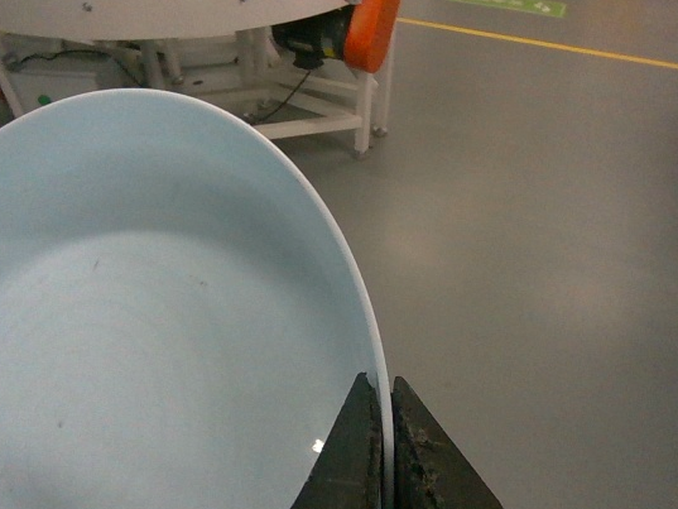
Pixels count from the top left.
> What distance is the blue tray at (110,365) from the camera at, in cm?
13.2
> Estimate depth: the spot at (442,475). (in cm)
7.1
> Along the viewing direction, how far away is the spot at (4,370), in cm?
13.9
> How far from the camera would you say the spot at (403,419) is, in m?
0.081
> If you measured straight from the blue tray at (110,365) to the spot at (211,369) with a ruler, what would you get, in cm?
3.1
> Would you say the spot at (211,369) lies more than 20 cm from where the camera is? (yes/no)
no
